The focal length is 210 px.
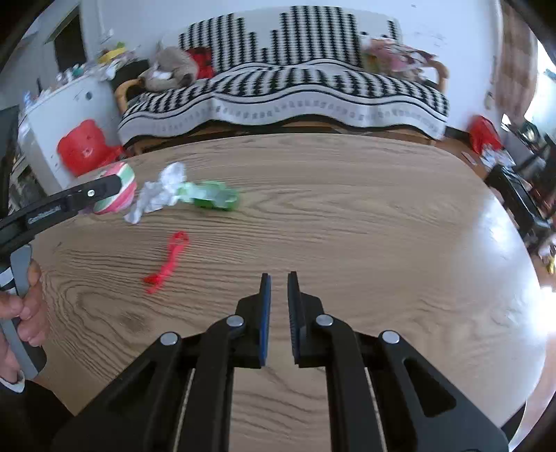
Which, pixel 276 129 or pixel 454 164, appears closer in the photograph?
pixel 454 164

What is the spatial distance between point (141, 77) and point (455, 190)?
147.4 centimetres

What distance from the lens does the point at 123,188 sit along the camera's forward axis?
0.517ft

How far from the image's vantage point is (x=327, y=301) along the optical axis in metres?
0.18

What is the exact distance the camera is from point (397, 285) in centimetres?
18.0

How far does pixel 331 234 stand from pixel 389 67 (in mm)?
1040

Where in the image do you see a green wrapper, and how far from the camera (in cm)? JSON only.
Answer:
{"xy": [213, 198], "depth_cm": 25.2}

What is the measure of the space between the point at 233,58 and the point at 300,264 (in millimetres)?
1345

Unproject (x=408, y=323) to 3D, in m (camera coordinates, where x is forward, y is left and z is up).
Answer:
(0.153, -0.118, -0.087)

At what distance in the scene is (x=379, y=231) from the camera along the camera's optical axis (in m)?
0.22

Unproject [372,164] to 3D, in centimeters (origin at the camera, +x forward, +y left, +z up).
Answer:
(31.1, -15.1, 10.2)

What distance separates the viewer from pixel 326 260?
207 mm

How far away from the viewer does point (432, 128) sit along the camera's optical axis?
0.70 metres

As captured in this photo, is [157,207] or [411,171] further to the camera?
[411,171]

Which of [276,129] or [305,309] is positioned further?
[276,129]

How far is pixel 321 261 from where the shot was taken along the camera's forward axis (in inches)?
8.13

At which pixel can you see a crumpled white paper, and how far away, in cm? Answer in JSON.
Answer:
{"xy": [157, 195], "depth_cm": 24.2}

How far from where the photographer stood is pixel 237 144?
38.2 centimetres

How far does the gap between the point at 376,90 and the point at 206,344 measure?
3.055ft
